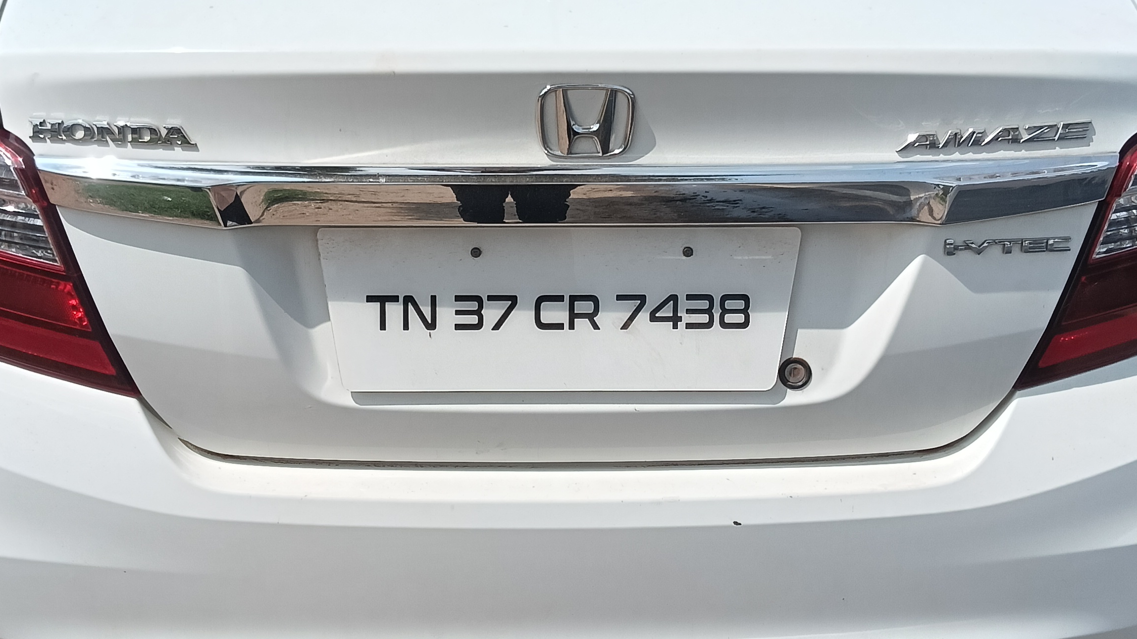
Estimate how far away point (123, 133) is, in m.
1.627
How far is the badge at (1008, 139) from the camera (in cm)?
164.4
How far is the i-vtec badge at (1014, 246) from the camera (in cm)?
169.9
